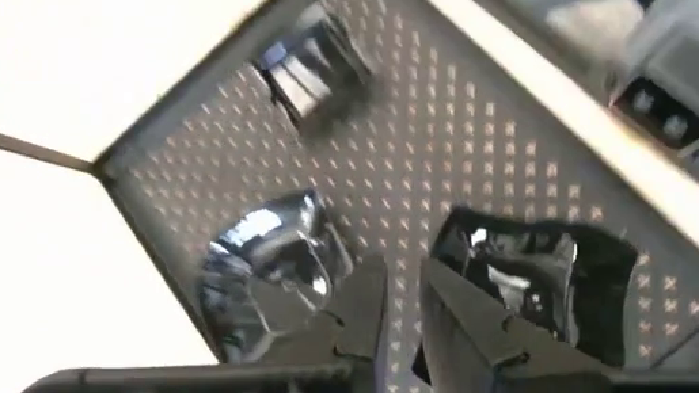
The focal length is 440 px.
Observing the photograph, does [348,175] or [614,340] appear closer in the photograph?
[614,340]

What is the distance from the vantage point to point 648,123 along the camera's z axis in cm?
20.6

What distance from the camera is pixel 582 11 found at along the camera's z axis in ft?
0.806

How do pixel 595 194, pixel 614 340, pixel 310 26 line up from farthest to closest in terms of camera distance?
pixel 310 26
pixel 595 194
pixel 614 340

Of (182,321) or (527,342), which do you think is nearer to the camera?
(527,342)

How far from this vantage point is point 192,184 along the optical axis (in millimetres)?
284

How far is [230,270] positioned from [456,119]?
0.154 m

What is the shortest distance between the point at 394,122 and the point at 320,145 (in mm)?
46

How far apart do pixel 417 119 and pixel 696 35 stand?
134 millimetres

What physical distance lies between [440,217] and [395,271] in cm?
3.9

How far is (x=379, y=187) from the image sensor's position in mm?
254

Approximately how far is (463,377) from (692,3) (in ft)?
0.862

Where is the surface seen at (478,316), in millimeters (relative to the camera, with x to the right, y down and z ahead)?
(22, 20, 73)

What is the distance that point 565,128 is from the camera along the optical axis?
0.235 m

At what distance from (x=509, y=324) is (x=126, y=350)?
270 mm

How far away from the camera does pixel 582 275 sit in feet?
0.689

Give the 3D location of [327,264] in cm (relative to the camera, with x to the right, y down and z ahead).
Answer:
(-1.2, 3.7, 23.9)

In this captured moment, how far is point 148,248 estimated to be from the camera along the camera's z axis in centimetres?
28.3

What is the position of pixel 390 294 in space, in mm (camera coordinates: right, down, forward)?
(23, 54, 241)

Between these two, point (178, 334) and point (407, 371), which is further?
point (178, 334)

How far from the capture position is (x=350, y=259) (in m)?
0.250

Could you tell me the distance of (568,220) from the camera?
0.740ft

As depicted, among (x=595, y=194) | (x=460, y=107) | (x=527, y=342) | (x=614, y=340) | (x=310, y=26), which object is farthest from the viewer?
(x=310, y=26)
